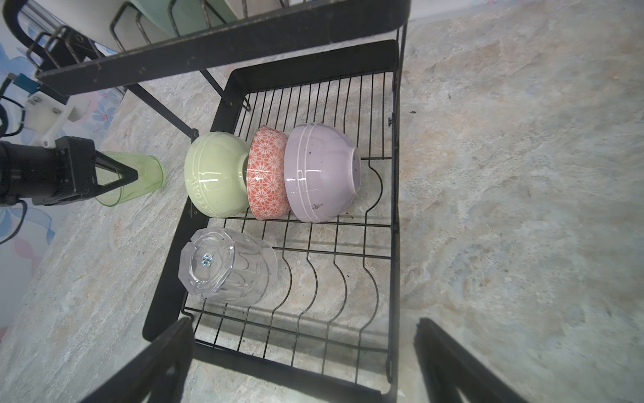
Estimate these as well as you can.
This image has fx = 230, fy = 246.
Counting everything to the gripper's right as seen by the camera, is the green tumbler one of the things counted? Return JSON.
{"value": "no"}
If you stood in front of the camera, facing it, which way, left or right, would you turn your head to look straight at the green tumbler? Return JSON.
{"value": "right"}
